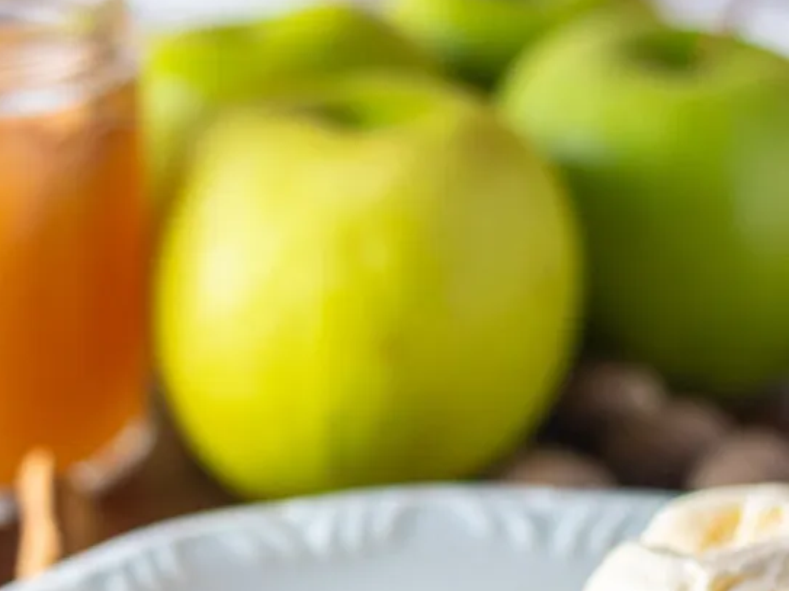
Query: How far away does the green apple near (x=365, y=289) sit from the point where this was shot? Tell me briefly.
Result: The range from the camera to the green apple near (x=365, y=289) is 49.8 cm.
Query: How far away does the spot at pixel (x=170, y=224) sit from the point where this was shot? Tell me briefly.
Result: The range from the camera to the spot at pixel (x=170, y=224) is 52.7 cm.
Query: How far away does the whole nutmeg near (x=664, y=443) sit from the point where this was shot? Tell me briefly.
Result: The range from the camera to the whole nutmeg near (x=664, y=443) is 52.8 cm.
